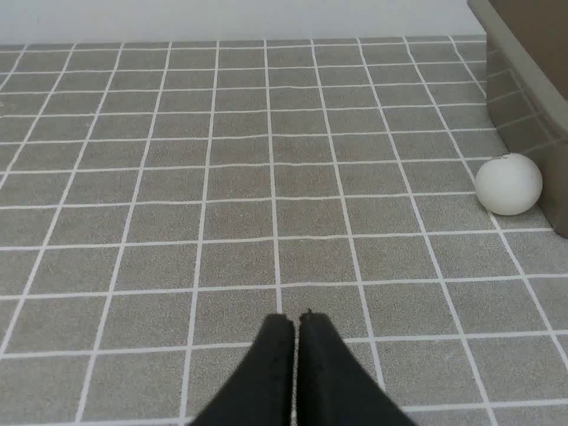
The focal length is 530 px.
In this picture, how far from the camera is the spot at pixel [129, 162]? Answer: about 0.399 m
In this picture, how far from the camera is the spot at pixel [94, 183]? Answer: about 0.379 m
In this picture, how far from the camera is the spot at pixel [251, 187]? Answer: about 0.378 m
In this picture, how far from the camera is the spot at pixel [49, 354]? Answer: about 0.278 m
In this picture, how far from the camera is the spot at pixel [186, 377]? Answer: about 0.271 m
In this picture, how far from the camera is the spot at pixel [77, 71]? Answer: about 0.496 m
